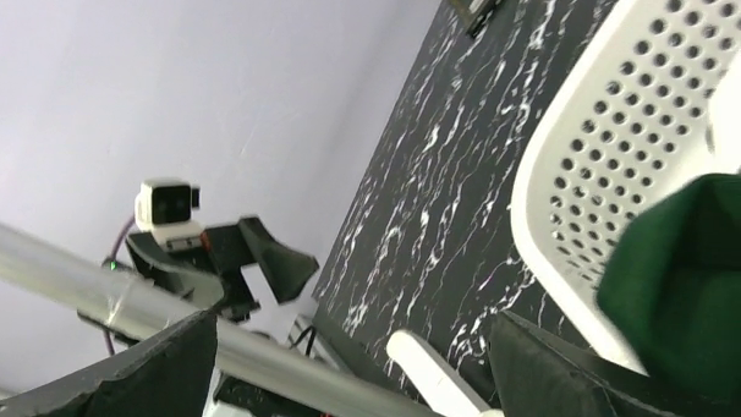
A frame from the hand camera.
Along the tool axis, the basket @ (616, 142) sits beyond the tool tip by 14.0 cm.
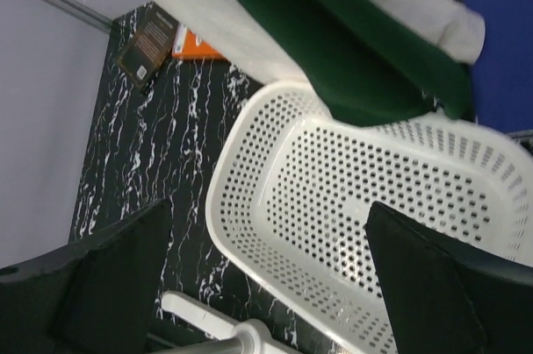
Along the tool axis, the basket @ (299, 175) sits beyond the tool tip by 22.2 cm.
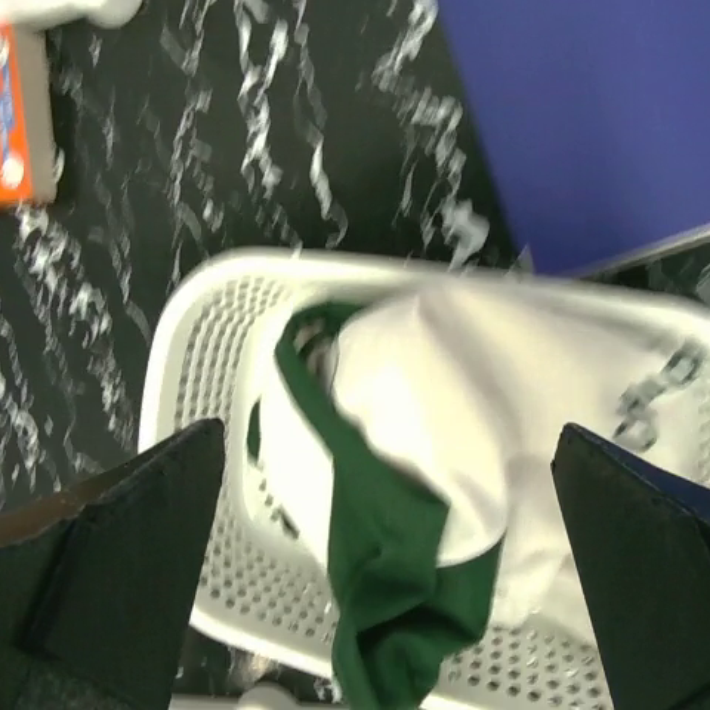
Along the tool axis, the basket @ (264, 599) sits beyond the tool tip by 4.7 cm.
